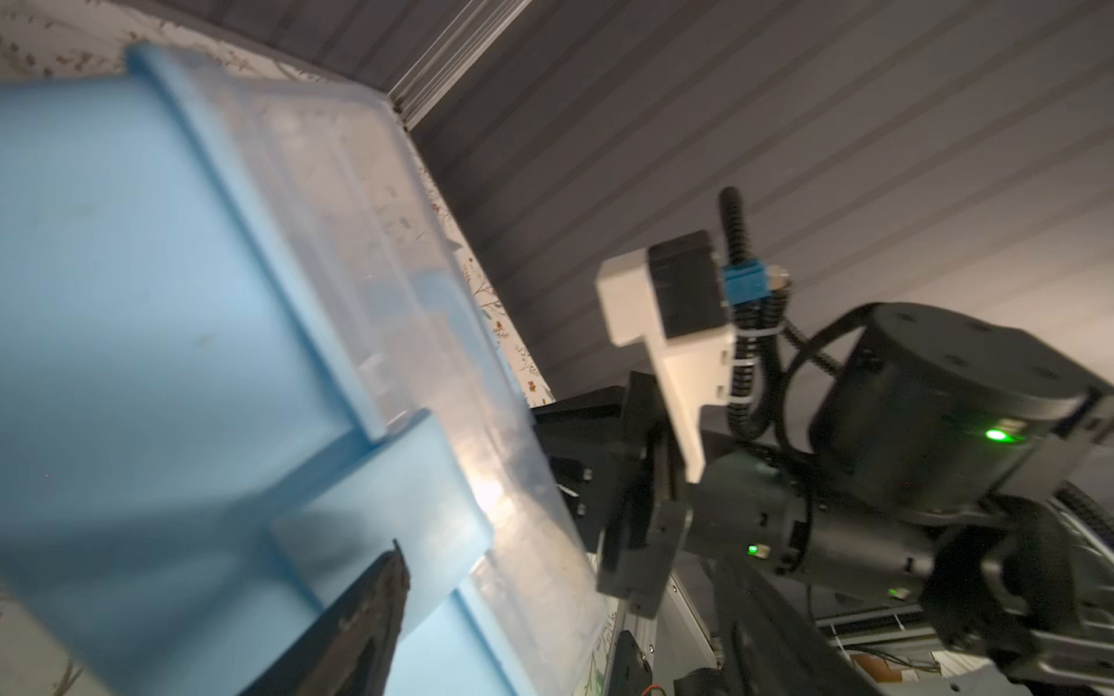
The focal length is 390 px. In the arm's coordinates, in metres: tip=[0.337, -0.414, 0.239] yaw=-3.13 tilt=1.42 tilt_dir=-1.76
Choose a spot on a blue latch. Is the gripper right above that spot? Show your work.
Blue latch: pixel (393, 500)
Going straight down, the gripper lands at: (436, 615)
Gap right in the picture: about -0.028 m
Gap up in the picture: about 0.017 m
Picture right, in the arm's axes = (cos(yaw), sin(yaw)) = (cos(-3.13), sin(-3.13)) = (-1.000, -0.012)
Picture up, in the arm's axes = (-sin(yaw), cos(yaw)) = (0.012, -1.000)
Move = gap right * picture right + gap up * picture up = -0.028 * (-1.000, -0.012) + 0.017 * (0.012, -1.000) = (0.028, -0.017) m
Goal = tip + move = (0.337, -0.414) + (0.028, -0.017) = (0.365, -0.431) m
Distance to move = sqrt(0.028^2 + (-0.017)^2) = 0.033 m
Lined up (within 0.02 m)? 0.033 >= 0.02, so no
